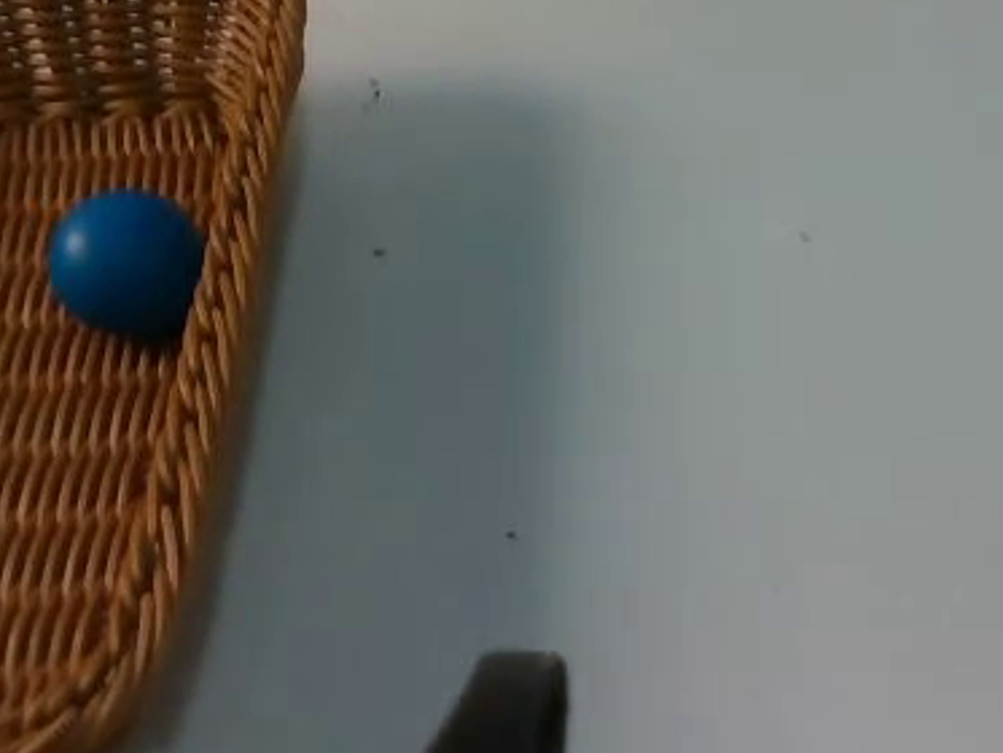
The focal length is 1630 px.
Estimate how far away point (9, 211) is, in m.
0.541
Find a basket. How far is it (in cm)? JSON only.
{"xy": [216, 364], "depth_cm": 43.5}
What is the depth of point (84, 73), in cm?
56.3
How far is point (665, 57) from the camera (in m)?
0.598
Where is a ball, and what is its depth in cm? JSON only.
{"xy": [125, 262], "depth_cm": 47.6}
